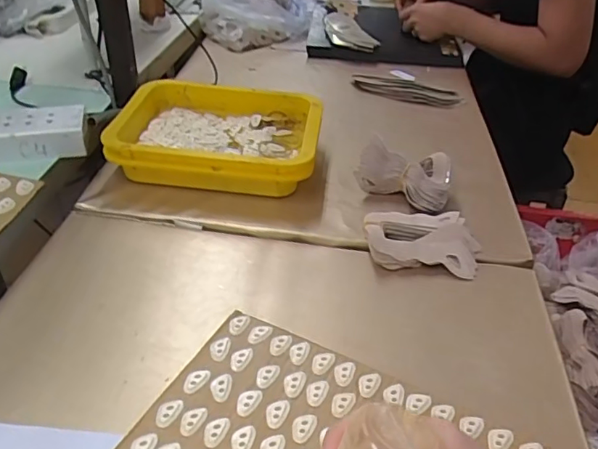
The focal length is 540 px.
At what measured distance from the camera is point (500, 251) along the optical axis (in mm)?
598

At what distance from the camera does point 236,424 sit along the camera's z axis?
414 mm

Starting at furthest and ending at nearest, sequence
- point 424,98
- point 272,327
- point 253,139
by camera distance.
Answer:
point 424,98, point 253,139, point 272,327

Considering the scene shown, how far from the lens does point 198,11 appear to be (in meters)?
1.140

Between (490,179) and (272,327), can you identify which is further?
(490,179)

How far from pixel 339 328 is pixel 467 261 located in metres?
0.172

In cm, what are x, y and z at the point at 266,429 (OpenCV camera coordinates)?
(-2.5, 15.6, 41.2)

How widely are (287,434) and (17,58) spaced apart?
0.833 meters

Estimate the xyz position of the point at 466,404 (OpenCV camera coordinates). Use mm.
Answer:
(137, 147, 442)

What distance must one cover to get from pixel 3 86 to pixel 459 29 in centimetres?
81.5

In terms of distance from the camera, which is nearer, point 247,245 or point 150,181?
point 247,245

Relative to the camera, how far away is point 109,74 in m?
0.781

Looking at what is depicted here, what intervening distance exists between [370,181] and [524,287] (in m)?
0.214

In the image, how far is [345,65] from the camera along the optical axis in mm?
1029

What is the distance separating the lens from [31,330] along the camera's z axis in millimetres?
486

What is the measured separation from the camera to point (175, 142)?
708 mm

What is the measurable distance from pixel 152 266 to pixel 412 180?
12.45 inches

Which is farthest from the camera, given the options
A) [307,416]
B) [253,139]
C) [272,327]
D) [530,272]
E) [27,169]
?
[253,139]

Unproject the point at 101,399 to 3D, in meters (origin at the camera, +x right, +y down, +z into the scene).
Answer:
(-0.159, 0.141, 0.434)

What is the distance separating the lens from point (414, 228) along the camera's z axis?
1.973 feet

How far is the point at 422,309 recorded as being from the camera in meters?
0.527

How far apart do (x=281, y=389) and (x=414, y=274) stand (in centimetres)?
20.4
